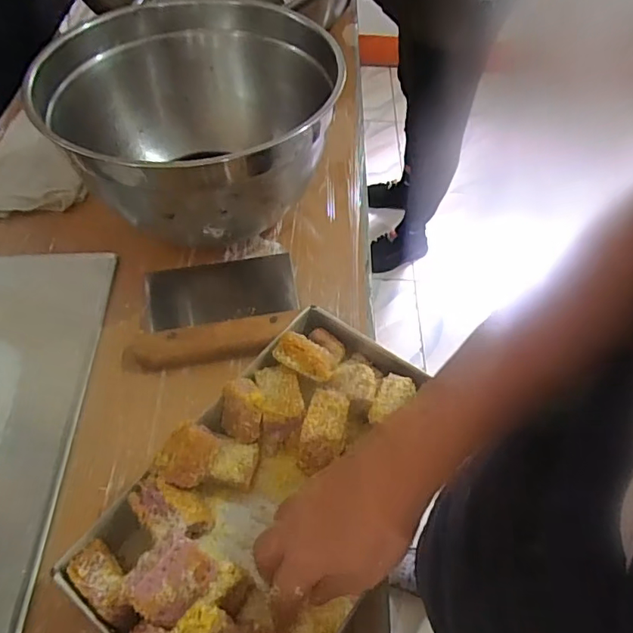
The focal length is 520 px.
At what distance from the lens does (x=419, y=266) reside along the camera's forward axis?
1.682 metres

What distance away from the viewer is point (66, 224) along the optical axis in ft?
1.839

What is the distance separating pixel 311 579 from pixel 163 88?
20.06 inches

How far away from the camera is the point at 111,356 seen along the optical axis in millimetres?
469

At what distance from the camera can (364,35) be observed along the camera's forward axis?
8.430ft

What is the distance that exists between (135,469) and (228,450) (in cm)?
8.3

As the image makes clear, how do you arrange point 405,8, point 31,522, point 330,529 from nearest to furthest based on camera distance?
point 330,529, point 31,522, point 405,8

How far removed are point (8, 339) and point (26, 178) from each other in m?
0.218

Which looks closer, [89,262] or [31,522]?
[31,522]

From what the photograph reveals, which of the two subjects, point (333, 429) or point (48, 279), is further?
point (48, 279)

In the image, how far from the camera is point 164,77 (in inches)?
22.32

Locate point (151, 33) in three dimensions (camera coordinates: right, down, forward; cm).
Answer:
(-17.5, -30.0, 54.9)

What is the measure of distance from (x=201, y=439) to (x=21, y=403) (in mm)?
189

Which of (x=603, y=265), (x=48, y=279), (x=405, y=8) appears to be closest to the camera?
(x=603, y=265)

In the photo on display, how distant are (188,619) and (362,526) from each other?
0.115m

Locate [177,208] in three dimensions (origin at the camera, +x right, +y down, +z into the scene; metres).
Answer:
(-0.115, -0.089, 0.429)

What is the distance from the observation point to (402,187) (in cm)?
178.0

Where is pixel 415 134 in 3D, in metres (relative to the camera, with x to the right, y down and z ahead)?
(0.284, -0.522, 1.484)

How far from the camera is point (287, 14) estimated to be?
0.537 metres

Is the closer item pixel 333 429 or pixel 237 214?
pixel 333 429

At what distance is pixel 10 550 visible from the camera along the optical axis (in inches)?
14.47

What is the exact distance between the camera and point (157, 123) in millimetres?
564

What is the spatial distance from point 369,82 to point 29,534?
2.488 m
